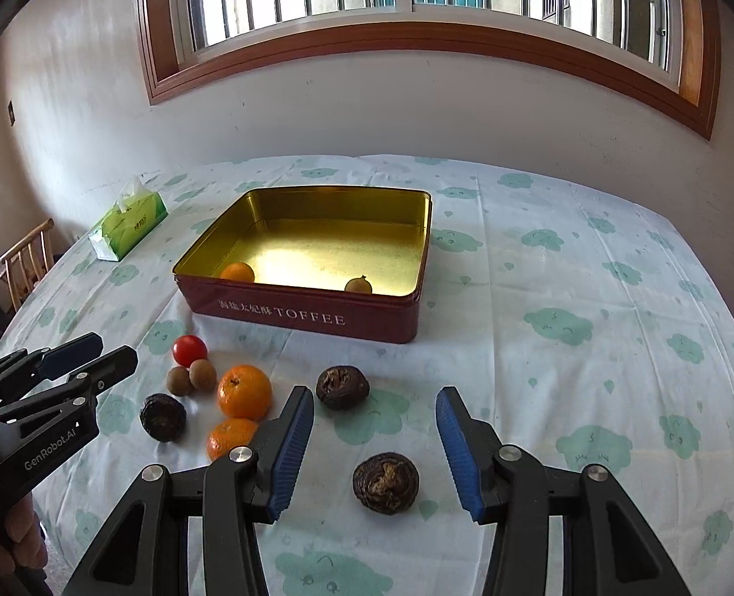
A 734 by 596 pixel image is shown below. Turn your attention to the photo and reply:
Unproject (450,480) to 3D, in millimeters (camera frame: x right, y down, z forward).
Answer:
(53, 115, 168)

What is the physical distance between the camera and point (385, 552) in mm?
137

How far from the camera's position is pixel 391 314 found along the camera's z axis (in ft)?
0.746

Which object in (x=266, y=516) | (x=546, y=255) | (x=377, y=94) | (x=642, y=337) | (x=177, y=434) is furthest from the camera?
(x=377, y=94)

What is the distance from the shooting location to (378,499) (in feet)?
0.481

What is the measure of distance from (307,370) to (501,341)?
160 millimetres

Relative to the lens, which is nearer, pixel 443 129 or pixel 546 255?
pixel 546 255

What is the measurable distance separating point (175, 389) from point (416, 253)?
0.890ft

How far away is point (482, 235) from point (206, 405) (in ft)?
1.122

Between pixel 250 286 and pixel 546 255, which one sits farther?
pixel 546 255

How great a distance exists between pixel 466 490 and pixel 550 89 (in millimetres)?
708

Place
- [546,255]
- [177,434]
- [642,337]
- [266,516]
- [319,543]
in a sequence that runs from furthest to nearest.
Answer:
[546,255] > [642,337] > [177,434] > [319,543] > [266,516]

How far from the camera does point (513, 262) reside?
31.5 centimetres

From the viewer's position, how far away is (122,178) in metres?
0.915

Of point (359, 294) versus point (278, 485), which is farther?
point (359, 294)

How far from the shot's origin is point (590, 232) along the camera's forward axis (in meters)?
0.361

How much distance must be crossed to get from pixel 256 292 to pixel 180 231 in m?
0.297

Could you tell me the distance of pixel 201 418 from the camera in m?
0.206

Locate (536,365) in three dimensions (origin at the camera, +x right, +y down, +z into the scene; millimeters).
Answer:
(137, 53, 222)

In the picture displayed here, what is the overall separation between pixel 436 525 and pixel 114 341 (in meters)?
0.363

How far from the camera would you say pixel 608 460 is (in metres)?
0.154

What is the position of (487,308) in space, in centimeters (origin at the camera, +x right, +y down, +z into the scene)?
(11.0, 0.8, 27.0)

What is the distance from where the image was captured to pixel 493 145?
0.580m
